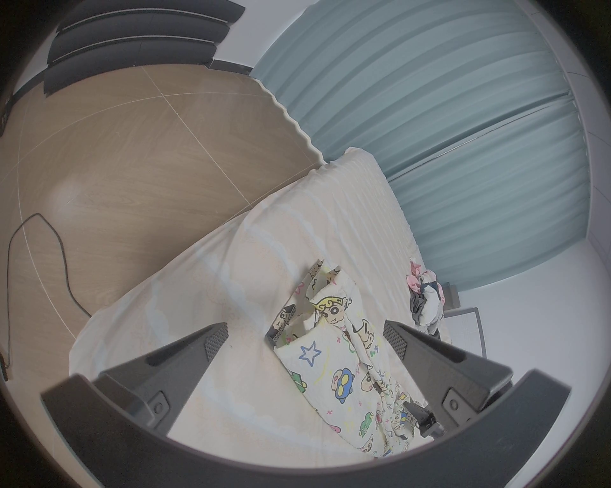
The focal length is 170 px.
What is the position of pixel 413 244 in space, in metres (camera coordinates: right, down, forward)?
(0.779, 0.006, 1.062)

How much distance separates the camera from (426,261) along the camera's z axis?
161.1 centimetres

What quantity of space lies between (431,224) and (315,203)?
1.587m

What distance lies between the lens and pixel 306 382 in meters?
0.144

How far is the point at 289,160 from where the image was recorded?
107.8 centimetres

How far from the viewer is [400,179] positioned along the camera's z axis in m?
1.253

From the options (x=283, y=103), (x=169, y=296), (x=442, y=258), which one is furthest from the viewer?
(x=442, y=258)

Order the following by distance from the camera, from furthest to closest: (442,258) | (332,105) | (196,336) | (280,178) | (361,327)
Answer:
1. (442,258)
2. (332,105)
3. (280,178)
4. (361,327)
5. (196,336)

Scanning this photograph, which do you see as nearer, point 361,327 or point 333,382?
point 333,382

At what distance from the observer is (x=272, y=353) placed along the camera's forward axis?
148mm

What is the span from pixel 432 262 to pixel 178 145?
2.338 meters

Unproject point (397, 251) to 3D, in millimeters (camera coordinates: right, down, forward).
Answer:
(380, 34, 631)

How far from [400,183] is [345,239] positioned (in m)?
1.300

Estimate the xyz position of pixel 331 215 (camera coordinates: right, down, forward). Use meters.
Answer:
(0.055, -0.058, 0.338)

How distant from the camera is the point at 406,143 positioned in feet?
3.518

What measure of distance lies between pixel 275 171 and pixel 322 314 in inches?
36.90

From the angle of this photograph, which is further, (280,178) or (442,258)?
(442,258)

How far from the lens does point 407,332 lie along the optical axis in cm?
6.9

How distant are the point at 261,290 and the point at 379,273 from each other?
34.9 cm

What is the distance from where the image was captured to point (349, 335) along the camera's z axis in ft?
0.643

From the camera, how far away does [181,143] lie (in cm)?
54.7

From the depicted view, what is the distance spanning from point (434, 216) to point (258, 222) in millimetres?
1679

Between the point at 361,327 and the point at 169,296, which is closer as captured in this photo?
the point at 169,296
